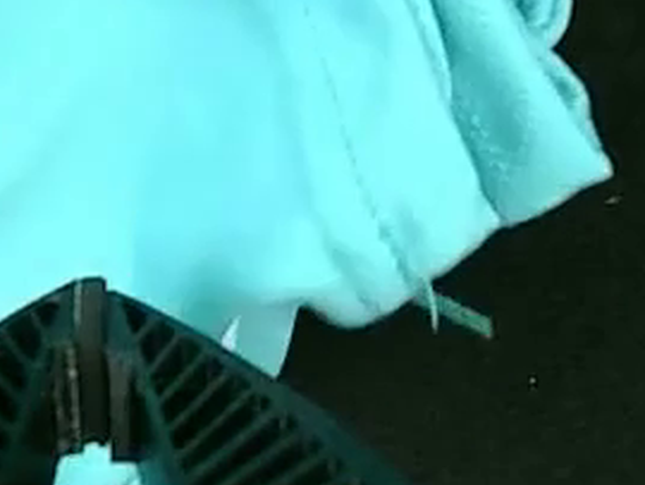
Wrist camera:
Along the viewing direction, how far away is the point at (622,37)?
16.3cm
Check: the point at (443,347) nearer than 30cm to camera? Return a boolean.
true
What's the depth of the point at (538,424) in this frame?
19.6cm
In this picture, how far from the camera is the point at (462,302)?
18.3cm
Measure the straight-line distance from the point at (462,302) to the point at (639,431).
4.2cm
